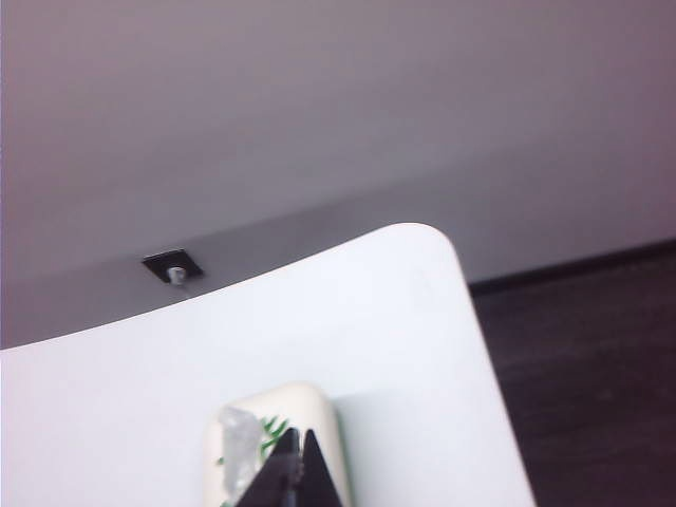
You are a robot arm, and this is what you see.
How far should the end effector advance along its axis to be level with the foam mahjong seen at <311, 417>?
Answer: About 14.5 centimeters.
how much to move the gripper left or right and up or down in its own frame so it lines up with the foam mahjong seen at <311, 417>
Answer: 1.5 centimeters left, 17.0 centimeters down.
